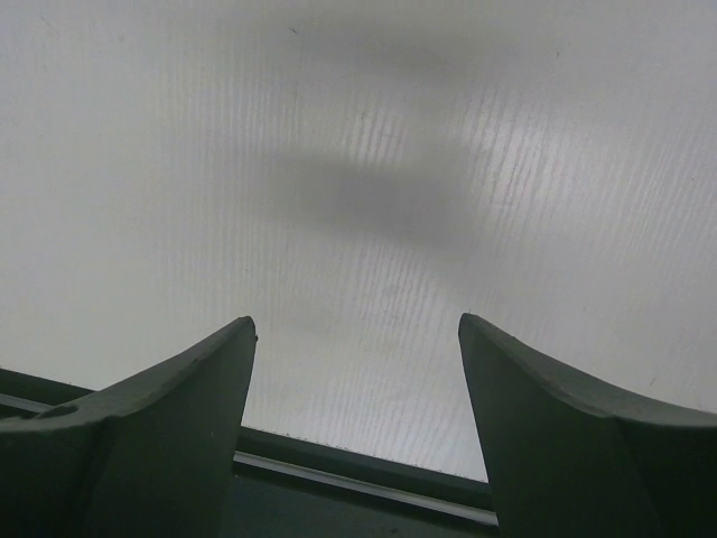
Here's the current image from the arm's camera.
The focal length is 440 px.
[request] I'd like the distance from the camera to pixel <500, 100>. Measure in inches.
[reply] about 7.9 inches
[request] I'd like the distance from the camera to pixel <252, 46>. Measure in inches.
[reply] about 8.2 inches
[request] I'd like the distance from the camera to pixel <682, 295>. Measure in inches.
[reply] about 8.5 inches
